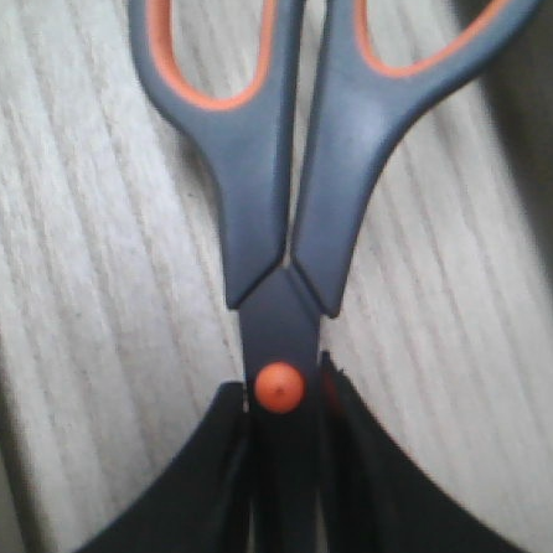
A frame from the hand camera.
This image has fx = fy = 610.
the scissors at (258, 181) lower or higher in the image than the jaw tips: Higher.
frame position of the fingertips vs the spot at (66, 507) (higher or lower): Higher.
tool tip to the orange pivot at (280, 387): 0.8 inches.
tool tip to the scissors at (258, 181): 1.9 inches.
